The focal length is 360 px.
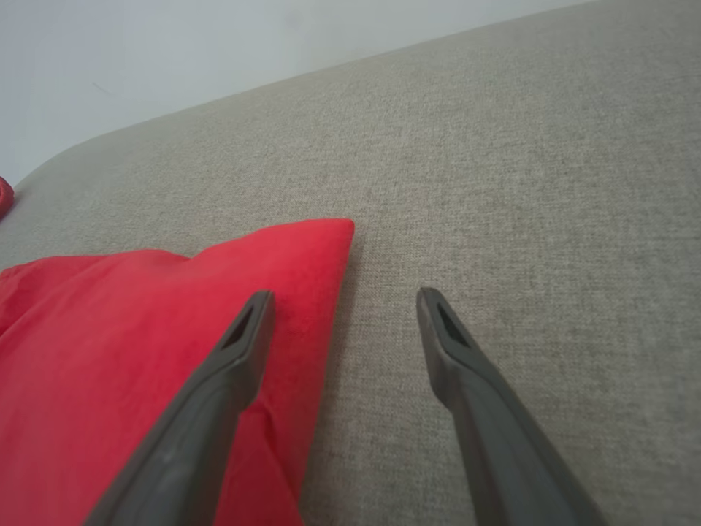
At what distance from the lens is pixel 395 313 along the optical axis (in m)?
0.126

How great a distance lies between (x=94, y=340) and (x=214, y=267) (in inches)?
2.08

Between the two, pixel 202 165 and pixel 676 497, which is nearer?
pixel 676 497

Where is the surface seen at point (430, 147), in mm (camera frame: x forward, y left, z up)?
(173, -39, 55)

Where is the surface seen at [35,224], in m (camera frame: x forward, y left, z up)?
(0.300, 0.267, 0.033)

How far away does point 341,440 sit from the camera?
4.28 inches

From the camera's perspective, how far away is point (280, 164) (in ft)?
0.693

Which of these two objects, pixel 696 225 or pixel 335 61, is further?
pixel 335 61

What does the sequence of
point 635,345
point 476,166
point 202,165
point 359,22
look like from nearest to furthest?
point 635,345, point 476,166, point 202,165, point 359,22

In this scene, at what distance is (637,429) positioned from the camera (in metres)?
0.085

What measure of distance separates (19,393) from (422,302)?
162mm

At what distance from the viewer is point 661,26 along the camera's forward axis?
180 mm

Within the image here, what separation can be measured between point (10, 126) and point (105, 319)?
880 mm

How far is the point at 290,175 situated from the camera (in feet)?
0.656

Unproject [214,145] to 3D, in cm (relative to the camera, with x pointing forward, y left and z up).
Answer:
(26.4, 10.0, 8.7)

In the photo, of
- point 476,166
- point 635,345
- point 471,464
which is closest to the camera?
point 471,464

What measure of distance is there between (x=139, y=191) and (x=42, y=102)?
62.3cm

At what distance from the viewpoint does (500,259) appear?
124 mm

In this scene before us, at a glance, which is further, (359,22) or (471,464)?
(359,22)

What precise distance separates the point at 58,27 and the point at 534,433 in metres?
0.771

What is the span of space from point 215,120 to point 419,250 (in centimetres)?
24.8

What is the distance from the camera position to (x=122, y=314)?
0.477 ft

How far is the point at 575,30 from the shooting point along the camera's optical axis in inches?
8.16
